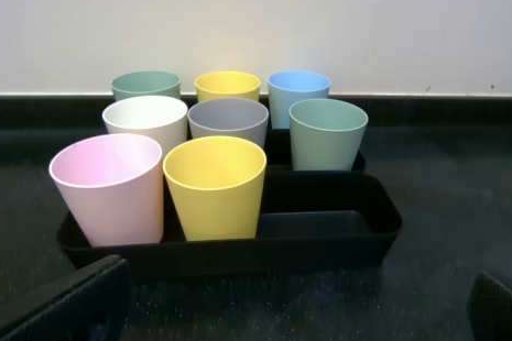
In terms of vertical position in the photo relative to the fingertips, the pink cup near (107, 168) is further up.
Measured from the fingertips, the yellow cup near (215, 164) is 21.2 cm away.
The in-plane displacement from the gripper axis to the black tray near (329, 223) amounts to 3.1 cm to the right and 11.5 cm down.
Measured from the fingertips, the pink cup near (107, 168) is 23.8 cm away.
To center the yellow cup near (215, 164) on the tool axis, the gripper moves 6.8 cm to the left and 4.9 cm down.
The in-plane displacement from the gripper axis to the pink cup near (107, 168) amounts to 15.2 cm to the left and 4.8 cm down.
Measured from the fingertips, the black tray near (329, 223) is 24.2 cm away.
